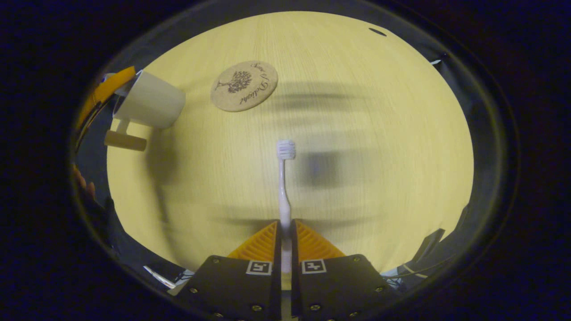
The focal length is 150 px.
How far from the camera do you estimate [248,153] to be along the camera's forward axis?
157 mm

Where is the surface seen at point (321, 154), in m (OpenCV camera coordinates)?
(0.039, -0.012, 0.150)

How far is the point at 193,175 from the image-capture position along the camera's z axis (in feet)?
0.532

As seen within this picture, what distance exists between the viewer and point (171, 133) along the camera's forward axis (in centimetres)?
16.8

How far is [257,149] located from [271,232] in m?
0.099

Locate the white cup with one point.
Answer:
[151,100]

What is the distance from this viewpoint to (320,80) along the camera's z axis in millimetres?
151

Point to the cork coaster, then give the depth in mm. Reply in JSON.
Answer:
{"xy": [244, 85], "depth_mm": 157}

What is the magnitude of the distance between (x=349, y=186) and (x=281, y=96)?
14.3cm

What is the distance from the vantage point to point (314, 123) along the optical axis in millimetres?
151

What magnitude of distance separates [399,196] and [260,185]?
0.176m

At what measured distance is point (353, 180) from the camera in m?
0.146

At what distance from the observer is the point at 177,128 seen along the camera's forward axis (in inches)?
6.58

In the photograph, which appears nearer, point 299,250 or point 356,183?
point 299,250

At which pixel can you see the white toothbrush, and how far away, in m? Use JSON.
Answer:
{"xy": [285, 209], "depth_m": 0.144}

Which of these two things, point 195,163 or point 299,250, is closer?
point 299,250

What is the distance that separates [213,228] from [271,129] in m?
0.166

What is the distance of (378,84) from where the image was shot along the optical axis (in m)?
0.141

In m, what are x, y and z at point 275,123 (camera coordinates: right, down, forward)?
(-0.011, -0.052, 0.156)
